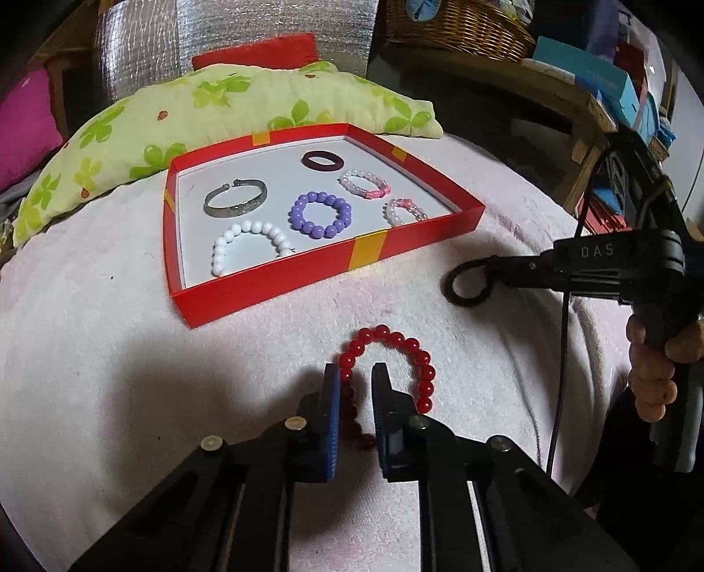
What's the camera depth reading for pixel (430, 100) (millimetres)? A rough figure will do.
906 millimeters
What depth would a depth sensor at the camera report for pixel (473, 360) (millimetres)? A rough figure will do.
153 millimeters
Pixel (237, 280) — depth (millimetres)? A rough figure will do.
138 millimeters
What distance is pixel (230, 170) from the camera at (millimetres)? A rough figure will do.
272 millimeters
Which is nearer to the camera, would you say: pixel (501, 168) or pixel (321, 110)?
Pixel (321, 110)
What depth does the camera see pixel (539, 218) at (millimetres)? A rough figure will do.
316 millimeters
